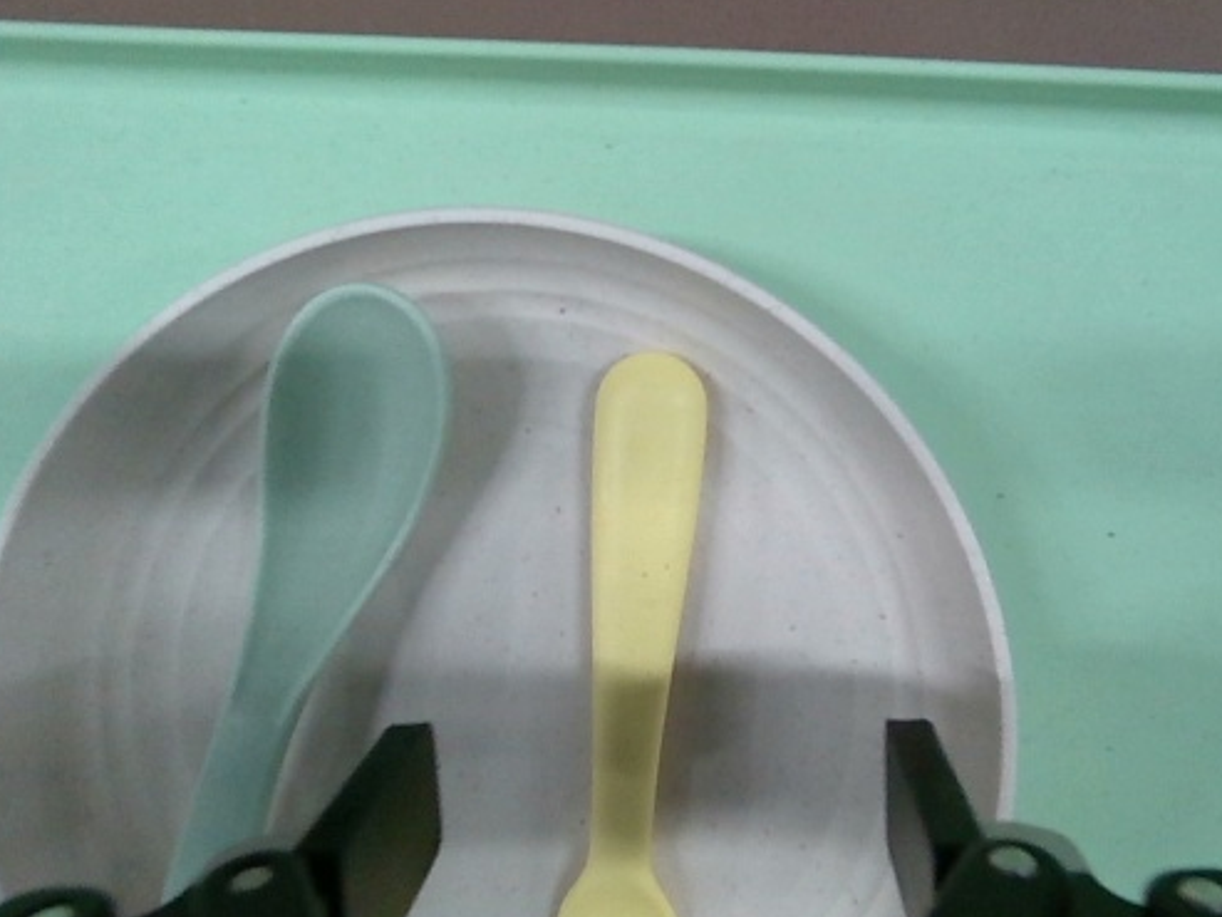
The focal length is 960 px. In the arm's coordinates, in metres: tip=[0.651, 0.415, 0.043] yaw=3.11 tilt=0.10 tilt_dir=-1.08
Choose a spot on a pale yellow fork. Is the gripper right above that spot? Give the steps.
Pale yellow fork: pixel (645, 548)
Spot straight below the gripper: (677, 695)
Gap right in the image ≈ -0.006 m
Gap up in the image ≈ 0.030 m
Image right, in the arm's axes = (cos(yaw), sin(yaw)) = (cos(3.11), sin(3.11)) = (-1.000, 0.032)
Image up, in the arm's axes = (-sin(yaw), cos(yaw)) = (-0.032, -1.000)
Move = gap right × image right + gap up × image up = -0.006 × (-1.000, 0.032) + 0.030 × (-0.032, -1.000) = (0.005, -0.030) m
New position = tip + move = (0.651, 0.415) + (0.005, -0.030) = (0.656, 0.385) m
Length of the move = √(0.005² + (-0.030)²) = 0.030 m
Lined up (within 0.02 m)? 0.030 ≥ 0.02, so no
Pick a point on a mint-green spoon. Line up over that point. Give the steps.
Mint-green spoon: pixel (333, 479)
Spot straight below the gripper: (677, 695)
Gap right in the image ≈ -0.067 m
Gap up in the image ≈ 0.045 m
Image right, in the arm's axes = (cos(yaw), sin(yaw)) = (cos(3.11), sin(3.11)) = (-1.000, 0.032)
Image up, in the arm's axes = (-sin(yaw), cos(yaw)) = (-0.032, -1.000)
Move = gap right × image right + gap up × image up = -0.067 × (-1.000, 0.032) + 0.045 × (-0.032, -1.000) = (0.066, -0.047) m
New position = tip + move = (0.651, 0.415) + (0.066, -0.047) = (0.717, 0.368) m
Length of the move = √(0.066² + (-0.047)²) = 0.081 m
Lined up to begin with (within 0.02 m)? 0.081 ≥ 0.02, so no
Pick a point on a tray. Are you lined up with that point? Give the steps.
Tray: pixel (1215, 427)
Spot straight below the gripper: (677, 695)
Gap right in the image ≈ 0.112 m
Gap up in the image ≈ 0.053 m
Image right, in the arm's axes = (cos(yaw), sin(yaw)) = (cos(3.11), sin(3.11)) = (-1.000, 0.032)
Image up, in the arm's axes = (-sin(yaw), cos(yaw)) = (-0.032, -1.000)
Move = gap right × image right + gap up × image up = 0.112 × (-1.000, 0.032) + 0.053 × (-0.032, -1.000) = (-0.114, -0.049) m
New position = tip + move = (0.651, 0.415) + (-0.114, -0.049) = (0.537, 0.366) m
Length of the move = √((-0.114)² + (-0.049)²) = 0.124 m
Lined up (within 0.02 m)? 0.124 ≥ 0.02, so no
